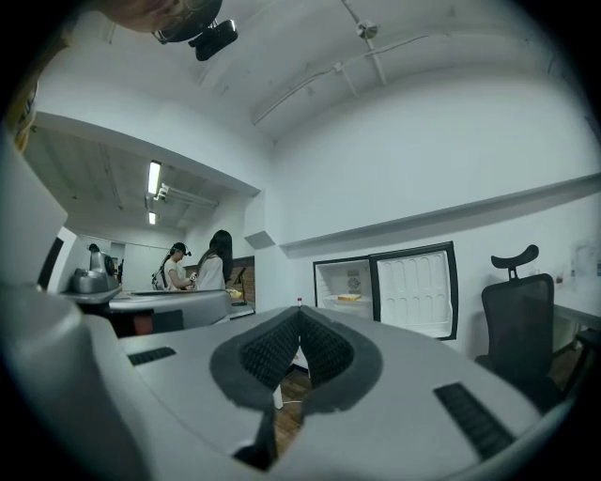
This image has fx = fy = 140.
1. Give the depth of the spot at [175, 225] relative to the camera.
approx. 455.8 centimeters
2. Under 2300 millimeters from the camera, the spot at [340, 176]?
yes
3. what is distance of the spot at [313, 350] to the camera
approx. 8.3 centimeters
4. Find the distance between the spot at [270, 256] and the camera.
approx. 150.7 centimeters
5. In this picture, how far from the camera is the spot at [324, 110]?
approx. 140.3 centimeters
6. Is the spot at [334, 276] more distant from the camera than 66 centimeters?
yes
